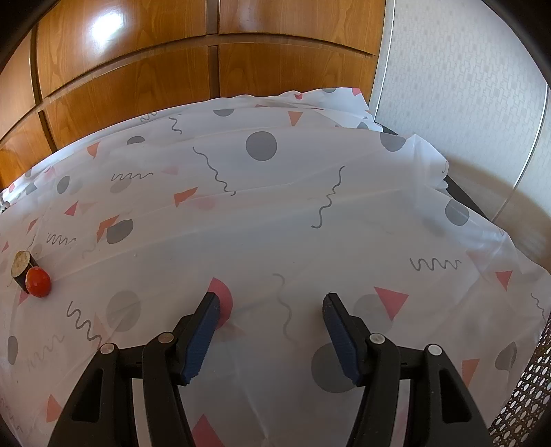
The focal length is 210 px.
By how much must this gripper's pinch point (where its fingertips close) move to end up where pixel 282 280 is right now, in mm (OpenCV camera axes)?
(7, -10, 7)

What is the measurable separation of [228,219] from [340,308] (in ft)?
0.364

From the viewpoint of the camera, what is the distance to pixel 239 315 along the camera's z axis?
120mm

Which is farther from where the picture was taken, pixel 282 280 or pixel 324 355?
pixel 282 280

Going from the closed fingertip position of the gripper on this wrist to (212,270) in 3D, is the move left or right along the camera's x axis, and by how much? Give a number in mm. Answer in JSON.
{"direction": "left", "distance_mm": 40}

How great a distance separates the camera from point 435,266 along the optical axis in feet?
0.473

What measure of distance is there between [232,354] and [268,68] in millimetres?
454

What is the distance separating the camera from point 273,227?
16.4 centimetres

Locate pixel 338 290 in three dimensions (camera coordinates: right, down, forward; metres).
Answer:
(0.044, 0.033, 0.132)

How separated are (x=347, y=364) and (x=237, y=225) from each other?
0.125 meters

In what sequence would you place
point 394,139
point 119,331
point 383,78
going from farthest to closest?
1. point 383,78
2. point 394,139
3. point 119,331

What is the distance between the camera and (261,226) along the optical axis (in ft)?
0.538

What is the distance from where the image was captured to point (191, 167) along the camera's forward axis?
8.42 inches

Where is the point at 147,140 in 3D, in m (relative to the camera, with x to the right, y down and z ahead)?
(-0.171, -0.139, 0.236)

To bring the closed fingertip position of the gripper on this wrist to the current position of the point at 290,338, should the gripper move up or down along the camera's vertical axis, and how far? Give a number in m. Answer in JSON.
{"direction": "down", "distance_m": 0.019}

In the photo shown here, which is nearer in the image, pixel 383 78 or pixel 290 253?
pixel 290 253

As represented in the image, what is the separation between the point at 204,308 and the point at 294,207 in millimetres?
114

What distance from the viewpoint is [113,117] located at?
276 mm

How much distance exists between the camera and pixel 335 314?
96mm

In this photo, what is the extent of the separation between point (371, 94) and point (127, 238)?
605 millimetres

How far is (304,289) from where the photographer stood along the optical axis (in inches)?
5.21

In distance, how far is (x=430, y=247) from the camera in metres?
0.158

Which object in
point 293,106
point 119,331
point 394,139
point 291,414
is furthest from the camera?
point 293,106

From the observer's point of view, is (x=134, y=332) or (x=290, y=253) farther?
(x=290, y=253)

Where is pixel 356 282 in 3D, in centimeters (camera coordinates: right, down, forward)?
(5.9, 2.9, 13.6)

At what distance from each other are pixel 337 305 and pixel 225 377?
7.1cm

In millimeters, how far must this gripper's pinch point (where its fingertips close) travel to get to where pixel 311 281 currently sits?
28
